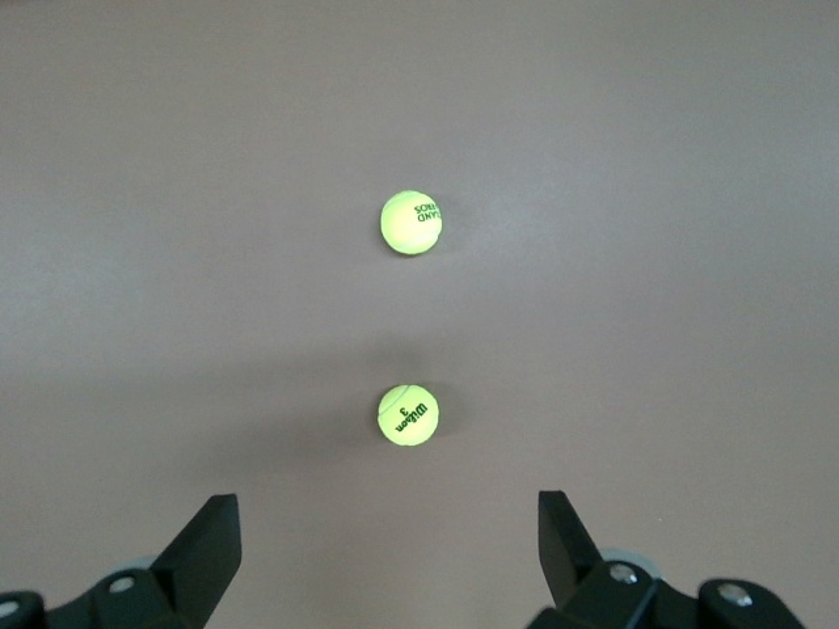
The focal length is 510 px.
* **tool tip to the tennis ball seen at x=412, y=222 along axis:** 0.387 metres
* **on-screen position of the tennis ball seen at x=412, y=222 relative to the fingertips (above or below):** above
